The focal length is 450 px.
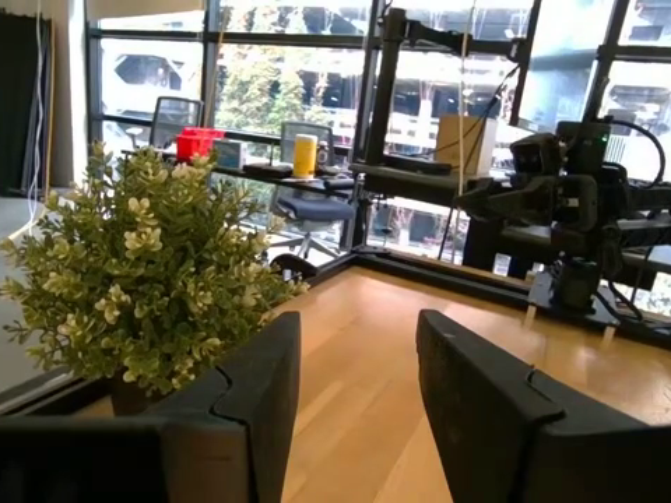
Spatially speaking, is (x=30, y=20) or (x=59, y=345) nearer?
(x=59, y=345)

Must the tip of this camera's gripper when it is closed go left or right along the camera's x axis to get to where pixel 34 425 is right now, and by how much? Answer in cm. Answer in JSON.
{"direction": "left", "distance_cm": 3.0}

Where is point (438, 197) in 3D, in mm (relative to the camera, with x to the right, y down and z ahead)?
(247, -129, 1102)

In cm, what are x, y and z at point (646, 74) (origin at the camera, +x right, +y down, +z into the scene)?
(179.3, -102.0, 265.5)

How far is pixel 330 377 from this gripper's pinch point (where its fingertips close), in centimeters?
38.7

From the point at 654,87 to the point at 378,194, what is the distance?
2383 millimetres

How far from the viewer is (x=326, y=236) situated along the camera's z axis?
3284 millimetres

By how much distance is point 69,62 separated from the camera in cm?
367.3

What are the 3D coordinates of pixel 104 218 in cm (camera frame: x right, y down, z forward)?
(-14.3, -2.0, 27.3)

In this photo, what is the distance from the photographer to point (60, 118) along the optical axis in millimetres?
3730

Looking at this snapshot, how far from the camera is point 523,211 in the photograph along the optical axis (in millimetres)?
612

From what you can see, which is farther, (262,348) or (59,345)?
(59,345)

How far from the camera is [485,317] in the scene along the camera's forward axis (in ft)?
2.30

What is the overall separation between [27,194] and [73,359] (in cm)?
419.5

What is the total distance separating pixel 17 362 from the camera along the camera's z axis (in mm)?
1744

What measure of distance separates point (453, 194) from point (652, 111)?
7.672ft

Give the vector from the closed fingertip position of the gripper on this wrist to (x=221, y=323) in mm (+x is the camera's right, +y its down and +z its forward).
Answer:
(-77, 25, 169)

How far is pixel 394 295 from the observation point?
0.74m

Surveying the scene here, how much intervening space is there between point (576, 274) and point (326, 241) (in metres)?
2.62

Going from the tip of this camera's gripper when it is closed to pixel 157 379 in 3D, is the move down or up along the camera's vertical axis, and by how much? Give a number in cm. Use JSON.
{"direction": "down", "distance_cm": 5.1}

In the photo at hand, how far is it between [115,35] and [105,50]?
0.529 feet

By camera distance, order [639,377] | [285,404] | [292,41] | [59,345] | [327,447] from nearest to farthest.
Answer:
[285,404], [59,345], [327,447], [639,377], [292,41]

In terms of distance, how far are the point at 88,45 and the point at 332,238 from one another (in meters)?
2.74

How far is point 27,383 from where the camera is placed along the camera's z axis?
1.62 metres

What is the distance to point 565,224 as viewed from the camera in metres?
0.60

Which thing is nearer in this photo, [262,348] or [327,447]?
[262,348]

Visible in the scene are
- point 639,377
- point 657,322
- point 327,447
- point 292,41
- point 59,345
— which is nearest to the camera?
point 59,345
